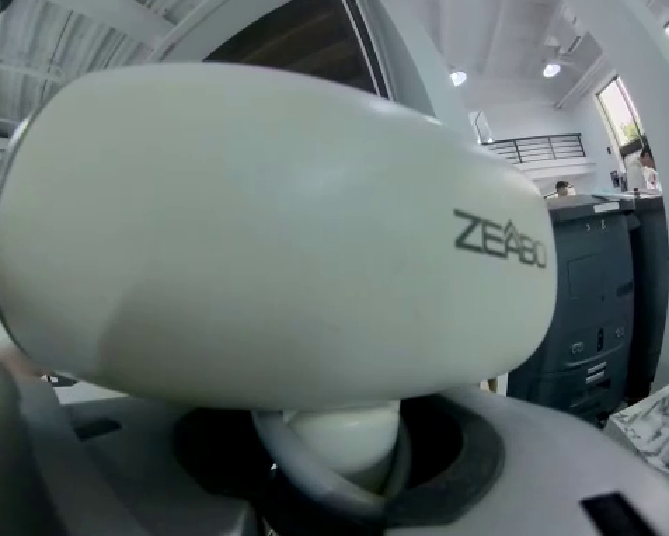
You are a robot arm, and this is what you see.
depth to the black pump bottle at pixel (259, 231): Black pump bottle not visible.
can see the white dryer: Yep.
